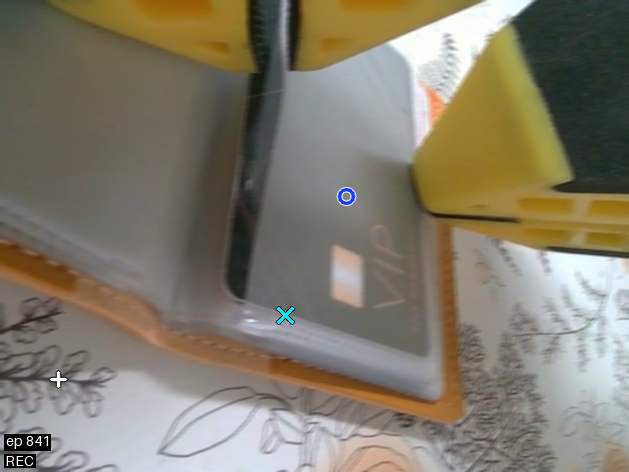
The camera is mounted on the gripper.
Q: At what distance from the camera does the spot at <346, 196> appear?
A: About 0.105 meters.
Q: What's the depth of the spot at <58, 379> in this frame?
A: Roughly 0.066 meters.
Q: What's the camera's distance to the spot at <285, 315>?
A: The spot at <285, 315> sits about 0.085 meters away.
